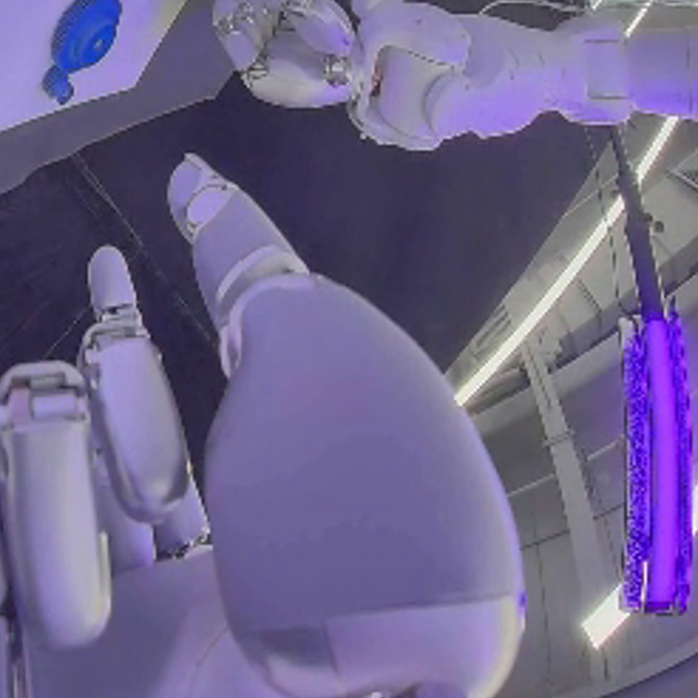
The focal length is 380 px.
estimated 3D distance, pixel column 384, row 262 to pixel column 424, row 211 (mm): 179
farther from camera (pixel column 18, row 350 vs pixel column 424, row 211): pixel column 424, row 211
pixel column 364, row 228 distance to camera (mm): 1122
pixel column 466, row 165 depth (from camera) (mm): 1177
